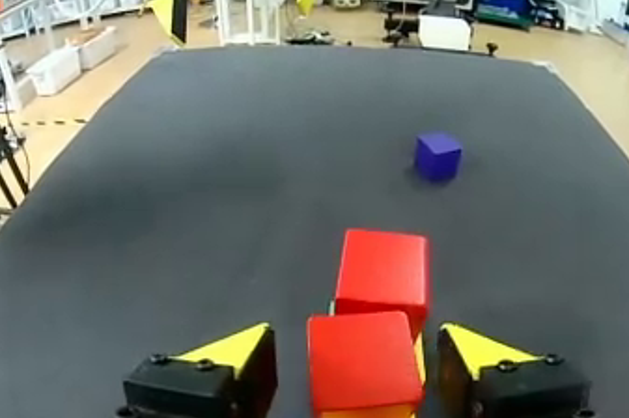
How far from the camera would you say the purple cube is? Use a full sentence. Answer: The range from the camera to the purple cube is 339mm.
Quick check: width of the purple cube? Use a full sentence. Answer: The real-world width of the purple cube is close to 42mm.
